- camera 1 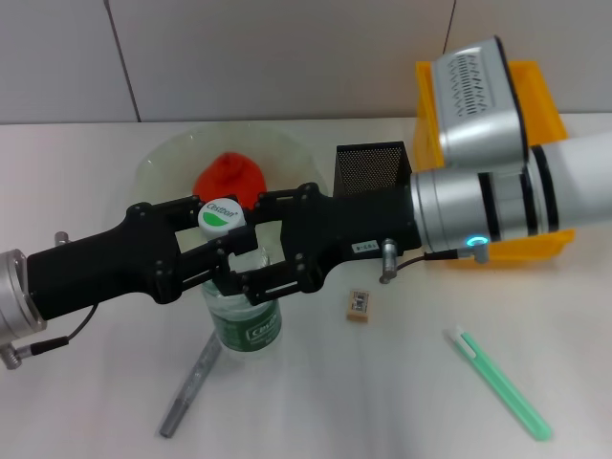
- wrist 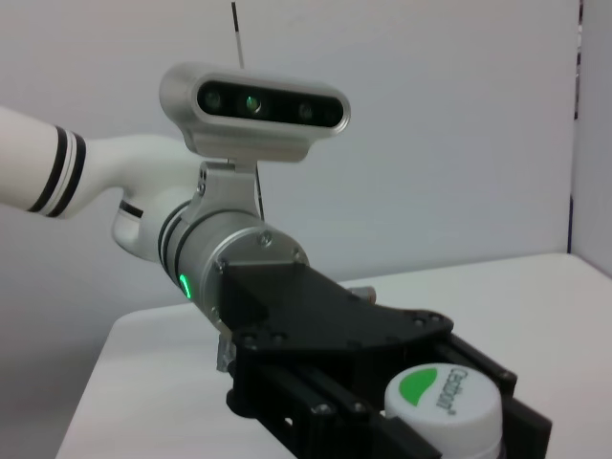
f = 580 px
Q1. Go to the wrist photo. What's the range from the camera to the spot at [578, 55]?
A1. 70.3 centimetres

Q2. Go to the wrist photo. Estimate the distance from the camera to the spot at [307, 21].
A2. 66.0 centimetres

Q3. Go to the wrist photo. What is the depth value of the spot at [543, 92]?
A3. 71.6 centimetres

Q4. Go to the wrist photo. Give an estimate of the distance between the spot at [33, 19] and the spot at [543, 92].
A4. 58.9 centimetres

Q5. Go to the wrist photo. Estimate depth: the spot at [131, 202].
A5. 35.0 centimetres

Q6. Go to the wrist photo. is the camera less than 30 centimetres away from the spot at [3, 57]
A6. no

